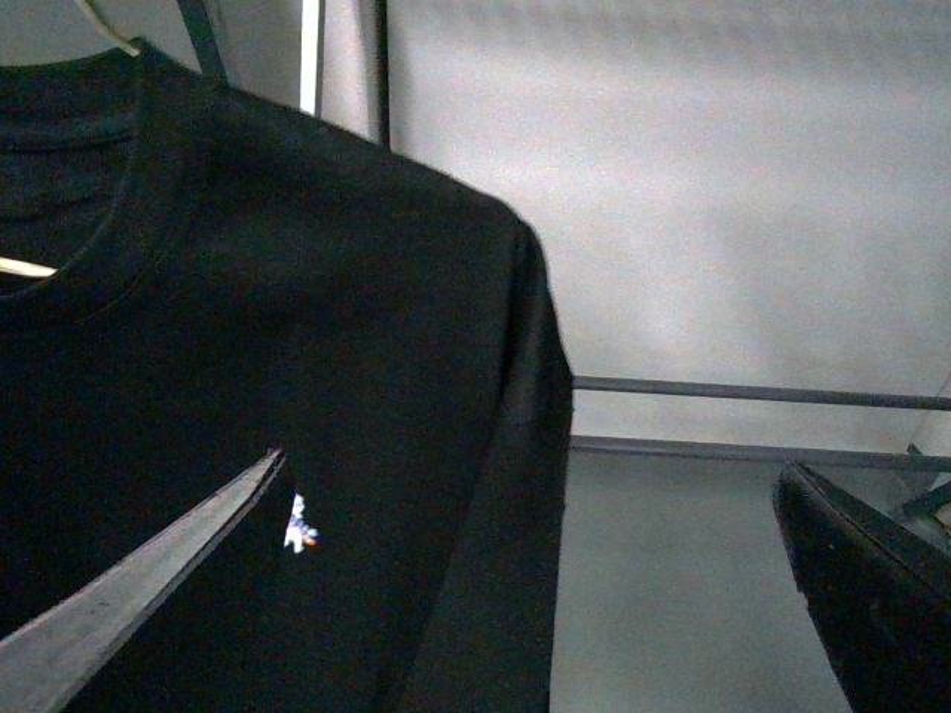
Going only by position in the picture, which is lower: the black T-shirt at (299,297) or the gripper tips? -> the gripper tips
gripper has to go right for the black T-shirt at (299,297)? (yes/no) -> no
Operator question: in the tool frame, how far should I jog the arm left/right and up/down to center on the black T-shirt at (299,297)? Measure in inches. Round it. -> 3 inches left, then 1 inch down
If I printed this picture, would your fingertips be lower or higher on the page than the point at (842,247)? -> lower
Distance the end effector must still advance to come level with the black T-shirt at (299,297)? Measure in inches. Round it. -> 5 inches
